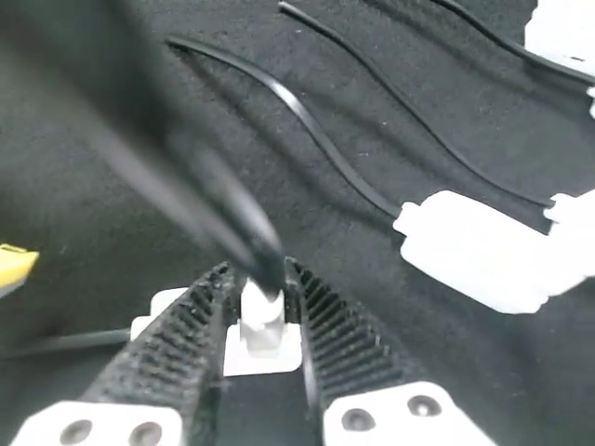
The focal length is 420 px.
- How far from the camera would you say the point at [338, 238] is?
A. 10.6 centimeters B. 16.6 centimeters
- B. 16.6 centimeters
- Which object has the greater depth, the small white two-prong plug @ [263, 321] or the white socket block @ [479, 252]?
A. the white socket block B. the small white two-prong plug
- A. the white socket block
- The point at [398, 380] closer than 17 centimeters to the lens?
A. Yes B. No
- A. Yes
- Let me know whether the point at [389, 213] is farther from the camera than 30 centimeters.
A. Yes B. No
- B. No
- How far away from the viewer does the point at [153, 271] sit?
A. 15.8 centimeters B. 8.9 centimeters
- A. 15.8 centimeters
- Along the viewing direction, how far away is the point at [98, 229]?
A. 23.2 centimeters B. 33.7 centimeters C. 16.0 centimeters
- C. 16.0 centimeters
